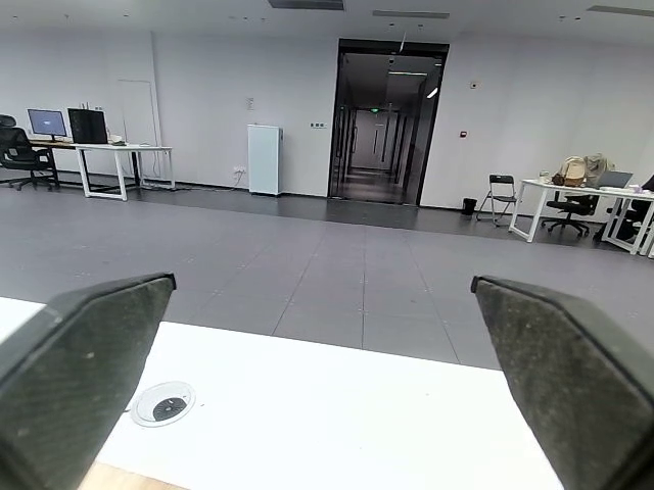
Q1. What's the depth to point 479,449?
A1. about 314 mm

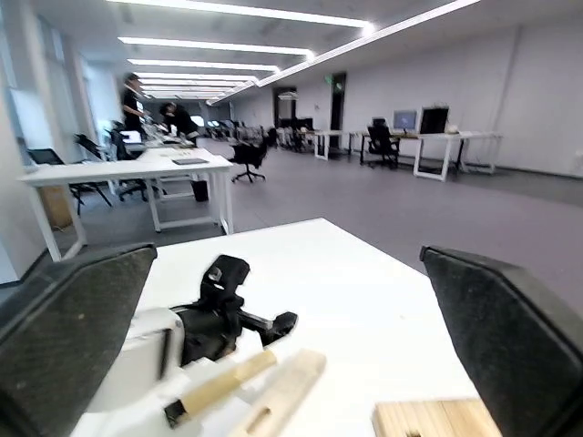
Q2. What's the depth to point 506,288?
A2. about 63 mm

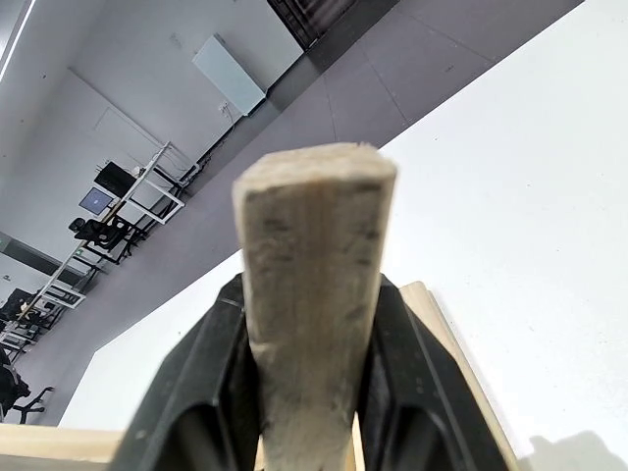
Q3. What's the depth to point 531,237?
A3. about 219 mm

